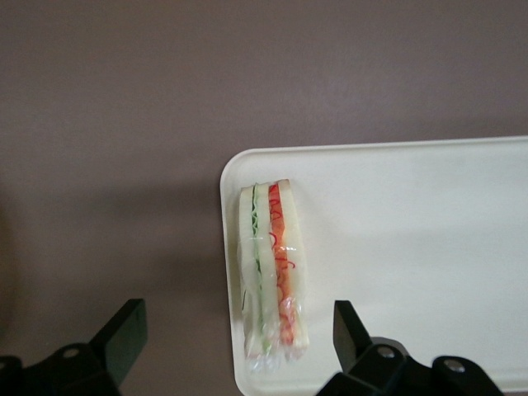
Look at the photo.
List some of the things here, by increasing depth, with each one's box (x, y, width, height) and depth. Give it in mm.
1. wrapped sandwich: [238, 180, 71, 191], 248 mm
2. white tray: [220, 137, 308, 259], 311 mm

